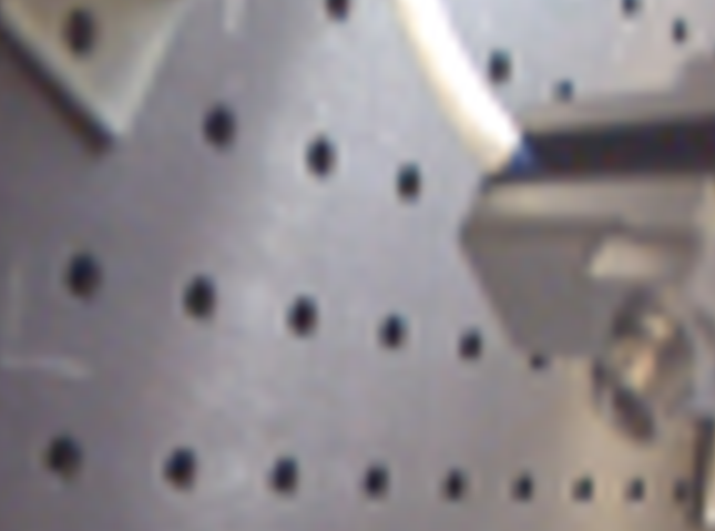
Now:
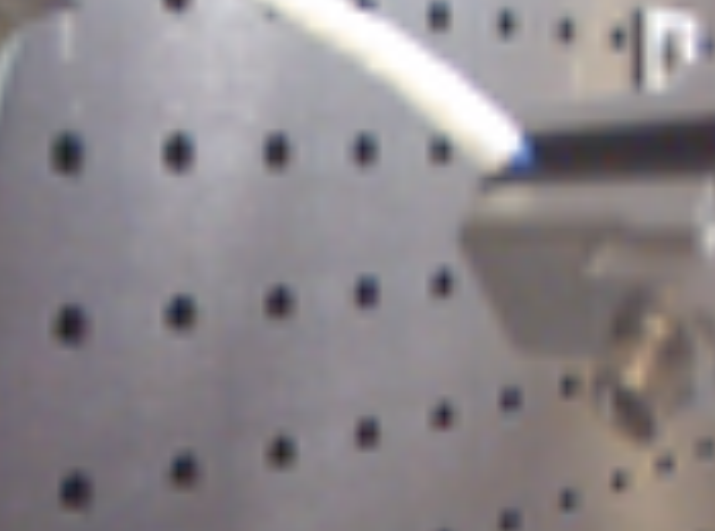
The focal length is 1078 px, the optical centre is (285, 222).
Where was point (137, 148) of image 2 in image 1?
[284, 140]
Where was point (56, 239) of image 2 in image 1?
[198, 208]
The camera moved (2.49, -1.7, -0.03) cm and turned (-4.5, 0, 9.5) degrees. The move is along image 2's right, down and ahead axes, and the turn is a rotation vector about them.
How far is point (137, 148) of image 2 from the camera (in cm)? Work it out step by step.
Match in image 1: (284, 140)
Lens distortion: too large to triangulate
Estimated depth ≈ 20.6 cm
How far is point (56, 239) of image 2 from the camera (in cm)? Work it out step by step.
Match in image 1: (198, 208)
Lens distortion: small
Corrected for the turn = (198, 208) rotated by (4.5, 0, -9.5) degrees = (190, 138)
Parallax in x = 190 − 56 = 134 px
Pixels from centre = 190 − 285 = -95 px
Depth = (focal length × move right − pixels from centre × move ahead) ÷ parallax = (1078 × 2.49 − (-95) × (-0.03)) ÷ 134 = (2684.22 − 2.85) ÷ 134 = 2681.37 ÷ 134 = 20.0 cm
